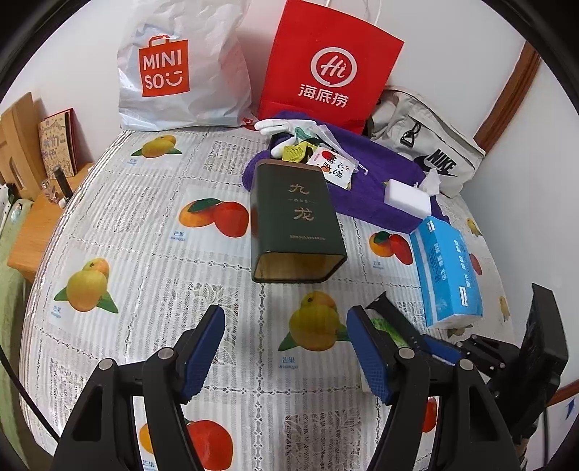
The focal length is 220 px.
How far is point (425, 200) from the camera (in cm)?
31.4
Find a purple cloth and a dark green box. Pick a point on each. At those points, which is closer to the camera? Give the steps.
Purple cloth: pixel (364, 203), depth ≈ 28.6 cm
Dark green box: pixel (296, 234), depth ≈ 18.6 cm
Compare the depths: 18.6 < 28.6
Closer to the camera: dark green box
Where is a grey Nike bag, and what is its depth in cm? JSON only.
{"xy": [405, 125], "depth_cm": 37.8}
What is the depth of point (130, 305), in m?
0.17
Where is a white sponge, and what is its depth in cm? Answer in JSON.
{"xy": [411, 200], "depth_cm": 31.3}
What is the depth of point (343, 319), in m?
0.22
